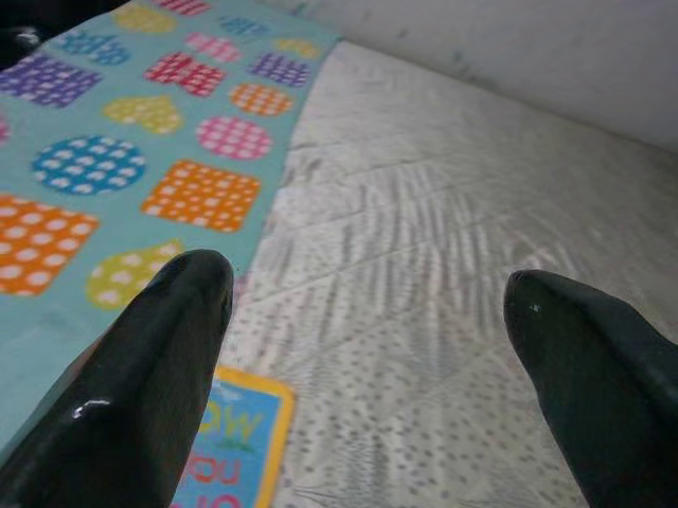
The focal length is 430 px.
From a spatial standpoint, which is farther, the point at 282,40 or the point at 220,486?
the point at 282,40

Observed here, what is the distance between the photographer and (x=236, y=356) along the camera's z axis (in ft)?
1.440

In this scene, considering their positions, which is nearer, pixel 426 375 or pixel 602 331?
pixel 602 331

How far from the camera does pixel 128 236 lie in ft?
1.674

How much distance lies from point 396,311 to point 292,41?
842mm

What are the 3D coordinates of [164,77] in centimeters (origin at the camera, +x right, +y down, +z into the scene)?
(-32.4, -32.7, 78.3)

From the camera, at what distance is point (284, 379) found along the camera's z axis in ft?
1.429

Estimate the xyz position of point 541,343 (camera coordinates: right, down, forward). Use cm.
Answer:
(4.1, 1.8, 8.7)

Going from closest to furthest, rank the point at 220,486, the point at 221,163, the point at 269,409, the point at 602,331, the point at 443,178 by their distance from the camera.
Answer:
the point at 602,331
the point at 220,486
the point at 269,409
the point at 221,163
the point at 443,178

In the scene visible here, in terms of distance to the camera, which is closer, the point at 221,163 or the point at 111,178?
the point at 111,178

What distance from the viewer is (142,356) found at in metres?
0.061

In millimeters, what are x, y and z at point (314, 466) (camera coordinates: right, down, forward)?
(-25, 188, 384)

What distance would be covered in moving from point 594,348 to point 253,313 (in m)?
0.436

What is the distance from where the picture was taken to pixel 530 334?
0.303 feet

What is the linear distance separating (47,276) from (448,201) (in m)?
0.604

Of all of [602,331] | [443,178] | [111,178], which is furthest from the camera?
[443,178]

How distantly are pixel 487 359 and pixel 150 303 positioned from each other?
0.517 m

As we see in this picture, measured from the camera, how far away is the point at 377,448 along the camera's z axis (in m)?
0.411

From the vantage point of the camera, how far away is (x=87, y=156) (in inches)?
23.14

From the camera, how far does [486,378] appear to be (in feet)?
1.660

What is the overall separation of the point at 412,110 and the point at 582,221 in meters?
0.447

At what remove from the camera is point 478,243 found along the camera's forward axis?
27.51 inches

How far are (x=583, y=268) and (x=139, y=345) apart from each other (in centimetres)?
81.5
